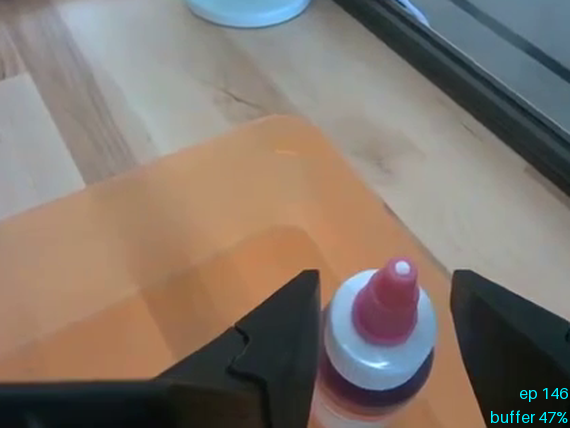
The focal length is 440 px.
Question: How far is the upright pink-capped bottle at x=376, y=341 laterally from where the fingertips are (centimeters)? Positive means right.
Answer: -0.3

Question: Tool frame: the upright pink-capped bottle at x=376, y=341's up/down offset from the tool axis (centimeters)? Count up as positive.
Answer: -0.9

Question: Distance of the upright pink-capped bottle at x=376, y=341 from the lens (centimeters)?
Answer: 10.3

